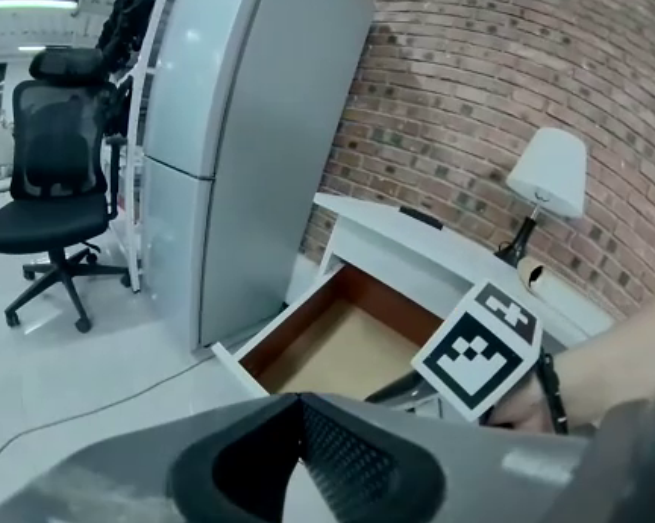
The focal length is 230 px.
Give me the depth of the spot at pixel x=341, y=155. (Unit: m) 0.928 meters
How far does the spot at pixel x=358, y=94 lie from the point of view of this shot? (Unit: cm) 83.4 centimeters
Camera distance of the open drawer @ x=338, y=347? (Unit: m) 0.446 meters
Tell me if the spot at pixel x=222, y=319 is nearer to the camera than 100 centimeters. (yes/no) yes
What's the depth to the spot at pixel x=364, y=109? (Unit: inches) 33.0 inches
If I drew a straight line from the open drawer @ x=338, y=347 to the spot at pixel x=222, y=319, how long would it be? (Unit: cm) 58.7 centimeters
